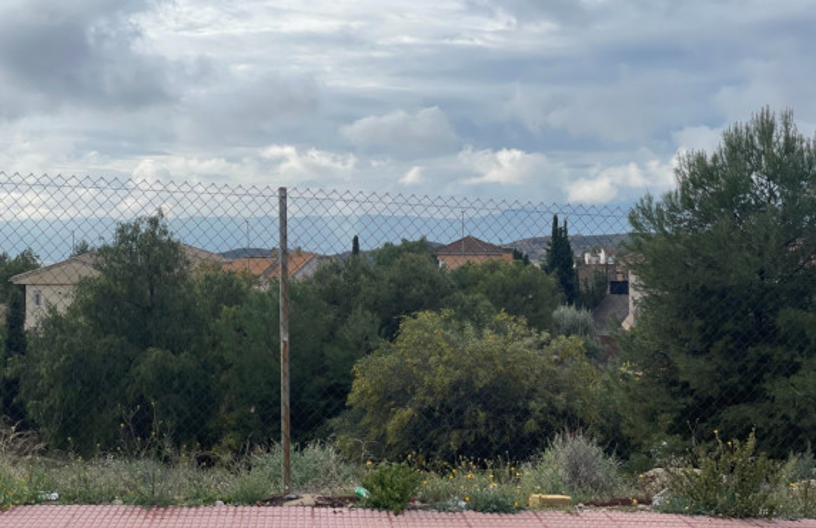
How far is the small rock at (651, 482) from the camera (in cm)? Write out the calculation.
Opposite edges: (637, 481), (668, 481)
Physical span ≈ 24.7 cm
Span in pixels = 668 - 637 = 31 px
Focal length ≈ 840 px
Distance = focal length × physical span / span in pixels = 840 × 24.7 / 31 = 669.3 cm
